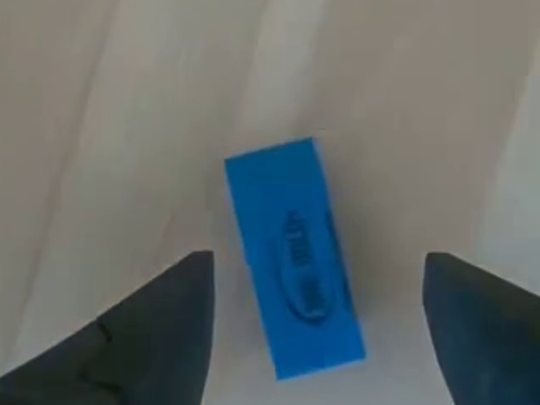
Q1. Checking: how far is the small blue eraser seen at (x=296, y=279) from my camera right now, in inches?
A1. 4.8 in

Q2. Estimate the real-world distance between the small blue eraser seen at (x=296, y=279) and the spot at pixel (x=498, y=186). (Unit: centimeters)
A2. 5.6 cm

